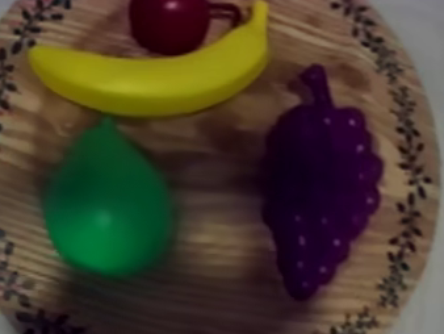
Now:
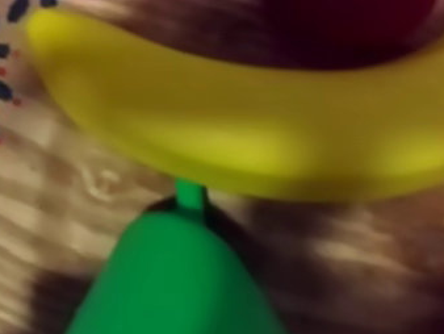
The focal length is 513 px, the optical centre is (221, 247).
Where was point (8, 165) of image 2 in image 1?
[17, 123]
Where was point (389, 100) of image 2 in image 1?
[193, 65]
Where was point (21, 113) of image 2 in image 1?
[22, 98]
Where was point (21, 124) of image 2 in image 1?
[22, 103]
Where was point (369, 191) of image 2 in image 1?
[190, 102]
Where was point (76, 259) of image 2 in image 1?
[55, 167]
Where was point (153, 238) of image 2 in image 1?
[101, 133]
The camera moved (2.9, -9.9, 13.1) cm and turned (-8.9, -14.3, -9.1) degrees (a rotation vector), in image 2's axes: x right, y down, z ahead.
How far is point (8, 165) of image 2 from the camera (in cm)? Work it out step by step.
Match in image 1: (17, 123)
Lens distortion: too large to triangulate
Depth ≈ 13.6 cm
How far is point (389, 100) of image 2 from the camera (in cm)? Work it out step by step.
Match in image 1: (193, 65)
Lens distortion: too large to triangulate
Depth ≈ 10.2 cm
